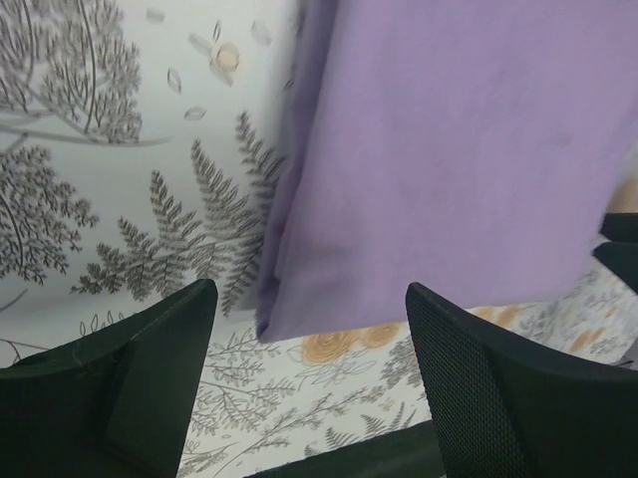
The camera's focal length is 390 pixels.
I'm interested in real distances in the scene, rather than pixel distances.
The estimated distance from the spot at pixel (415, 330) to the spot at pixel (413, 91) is 3.5 inches.
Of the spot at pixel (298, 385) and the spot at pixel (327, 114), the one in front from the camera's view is the spot at pixel (327, 114).
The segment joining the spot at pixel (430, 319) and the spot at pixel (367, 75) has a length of 3.3 inches.
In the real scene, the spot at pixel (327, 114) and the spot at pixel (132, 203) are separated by 3.0 inches, point to point.
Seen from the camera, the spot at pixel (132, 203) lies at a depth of 5.4 inches.
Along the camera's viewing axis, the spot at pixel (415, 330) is 5.3 inches out.
